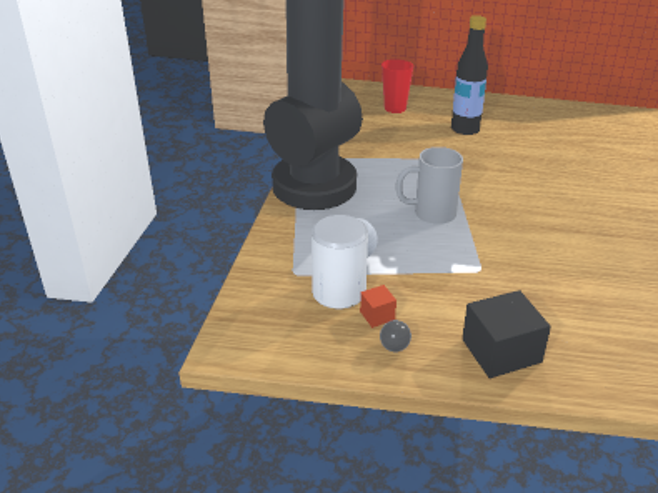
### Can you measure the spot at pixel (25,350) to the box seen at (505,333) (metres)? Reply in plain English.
approx 1.70 metres

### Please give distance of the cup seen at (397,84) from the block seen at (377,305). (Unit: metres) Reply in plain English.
About 0.64 metres apart.

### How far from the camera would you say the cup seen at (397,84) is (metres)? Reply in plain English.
Roughly 1.39 metres from the viewpoint.

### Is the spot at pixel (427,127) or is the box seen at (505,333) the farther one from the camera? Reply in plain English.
I think the spot at pixel (427,127).

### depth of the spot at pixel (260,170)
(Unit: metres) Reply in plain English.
2.94 metres or so.

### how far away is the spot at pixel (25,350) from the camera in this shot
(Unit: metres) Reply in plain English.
Around 2.13 metres.

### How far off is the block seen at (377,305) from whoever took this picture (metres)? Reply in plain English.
Its depth is about 0.90 metres.

